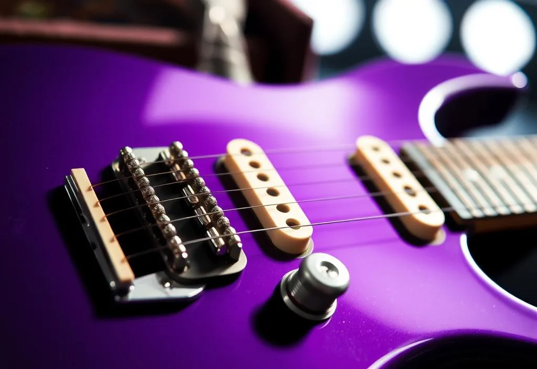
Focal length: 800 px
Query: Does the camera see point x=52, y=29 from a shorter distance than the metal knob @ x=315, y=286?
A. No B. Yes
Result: A
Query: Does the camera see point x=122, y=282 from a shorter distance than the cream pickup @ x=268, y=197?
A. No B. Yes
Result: B
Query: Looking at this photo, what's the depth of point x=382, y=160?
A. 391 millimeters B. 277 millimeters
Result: A
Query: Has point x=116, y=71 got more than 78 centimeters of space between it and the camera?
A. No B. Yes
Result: A
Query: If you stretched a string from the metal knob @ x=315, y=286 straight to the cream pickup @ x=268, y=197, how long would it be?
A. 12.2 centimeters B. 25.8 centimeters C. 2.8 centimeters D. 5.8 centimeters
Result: D
